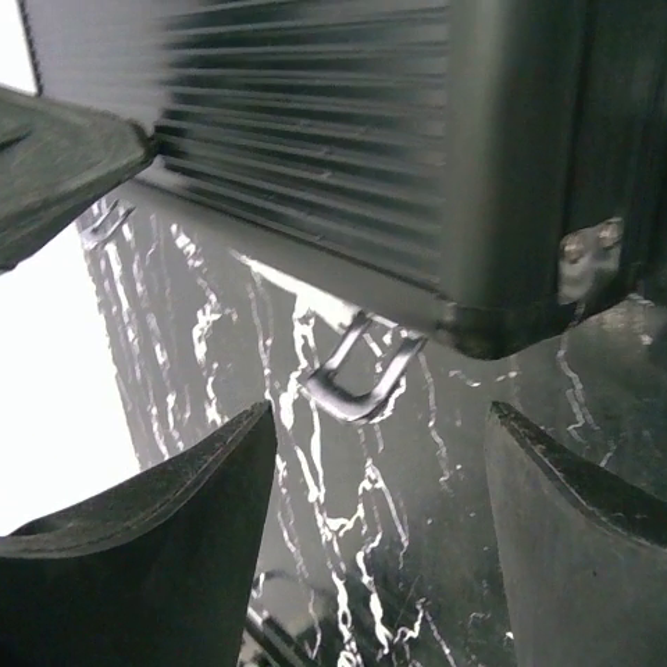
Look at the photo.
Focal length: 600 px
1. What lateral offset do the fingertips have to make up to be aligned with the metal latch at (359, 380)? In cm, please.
0.9 cm left
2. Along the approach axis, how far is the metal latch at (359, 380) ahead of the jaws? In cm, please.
about 7.3 cm
